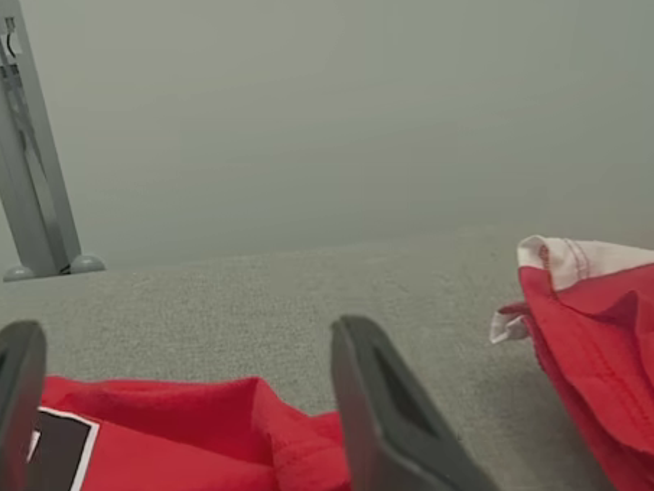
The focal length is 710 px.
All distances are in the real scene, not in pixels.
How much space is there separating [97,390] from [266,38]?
495 mm

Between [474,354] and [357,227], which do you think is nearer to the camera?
[474,354]

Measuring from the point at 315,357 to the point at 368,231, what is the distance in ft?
1.441

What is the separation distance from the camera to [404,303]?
16.02 inches

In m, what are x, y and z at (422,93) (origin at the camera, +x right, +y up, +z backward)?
(0.087, 0.146, -0.728)

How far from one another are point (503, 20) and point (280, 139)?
0.748 feet

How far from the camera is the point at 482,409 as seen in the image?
0.320 metres

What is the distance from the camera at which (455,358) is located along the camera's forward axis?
35.5 cm

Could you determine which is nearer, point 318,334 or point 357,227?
point 318,334

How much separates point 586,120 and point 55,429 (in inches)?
25.78

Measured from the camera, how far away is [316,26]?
687 millimetres

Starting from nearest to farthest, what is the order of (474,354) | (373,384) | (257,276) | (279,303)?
(373,384)
(474,354)
(279,303)
(257,276)

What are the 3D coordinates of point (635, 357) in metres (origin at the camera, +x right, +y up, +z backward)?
(0.107, -0.040, -0.277)

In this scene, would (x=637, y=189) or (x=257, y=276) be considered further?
(x=637, y=189)

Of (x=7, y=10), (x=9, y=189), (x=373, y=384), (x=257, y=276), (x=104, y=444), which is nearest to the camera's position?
(x=373, y=384)

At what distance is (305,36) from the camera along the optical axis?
690 mm

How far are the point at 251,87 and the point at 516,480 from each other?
1.667ft

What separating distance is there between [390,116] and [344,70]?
6.7cm

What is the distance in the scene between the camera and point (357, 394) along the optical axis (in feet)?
0.305

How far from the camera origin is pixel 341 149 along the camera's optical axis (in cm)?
74.6

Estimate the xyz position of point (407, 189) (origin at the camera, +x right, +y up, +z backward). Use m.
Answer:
(0.078, 0.057, -0.774)

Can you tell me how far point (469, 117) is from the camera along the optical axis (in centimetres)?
74.4

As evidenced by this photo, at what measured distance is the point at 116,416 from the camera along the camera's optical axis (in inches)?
10.09
